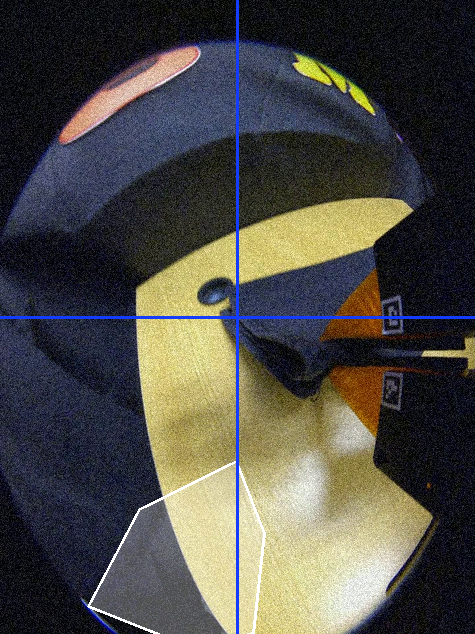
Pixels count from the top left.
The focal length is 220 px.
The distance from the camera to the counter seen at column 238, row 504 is 15 cm.
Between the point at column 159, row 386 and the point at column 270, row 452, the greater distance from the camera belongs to the point at column 159, row 386.
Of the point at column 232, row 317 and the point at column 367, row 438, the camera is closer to the point at column 367, row 438.
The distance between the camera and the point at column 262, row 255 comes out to 36 cm.
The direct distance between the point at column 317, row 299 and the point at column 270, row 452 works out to 20 cm.
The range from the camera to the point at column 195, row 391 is 24 cm.
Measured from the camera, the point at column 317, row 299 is 26 cm away.
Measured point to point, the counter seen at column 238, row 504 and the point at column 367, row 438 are 16 cm apart.
